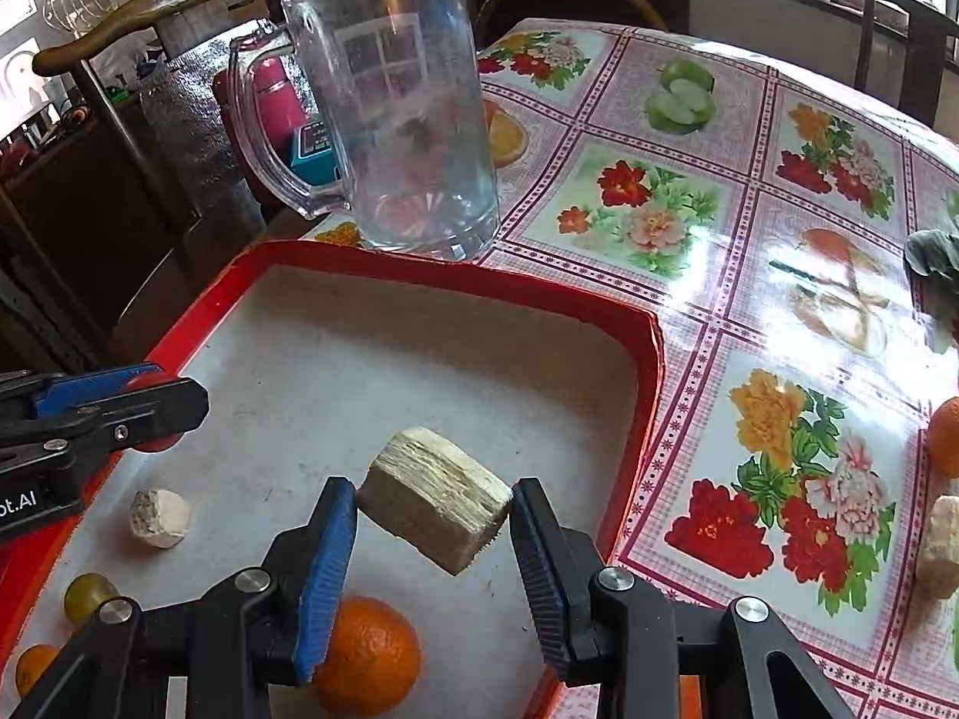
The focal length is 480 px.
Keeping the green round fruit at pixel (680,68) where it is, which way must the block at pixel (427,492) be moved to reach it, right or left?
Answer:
Right.
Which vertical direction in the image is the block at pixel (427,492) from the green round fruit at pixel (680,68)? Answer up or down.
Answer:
Down.
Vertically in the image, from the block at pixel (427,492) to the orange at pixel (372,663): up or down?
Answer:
Down.
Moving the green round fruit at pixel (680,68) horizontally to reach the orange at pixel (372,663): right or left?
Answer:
Left.
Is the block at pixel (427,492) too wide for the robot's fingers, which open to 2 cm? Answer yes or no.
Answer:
Yes.
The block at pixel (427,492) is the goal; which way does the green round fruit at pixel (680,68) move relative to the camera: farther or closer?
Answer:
Closer.
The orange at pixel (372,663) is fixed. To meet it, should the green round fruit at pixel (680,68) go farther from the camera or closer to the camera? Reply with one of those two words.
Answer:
Closer.
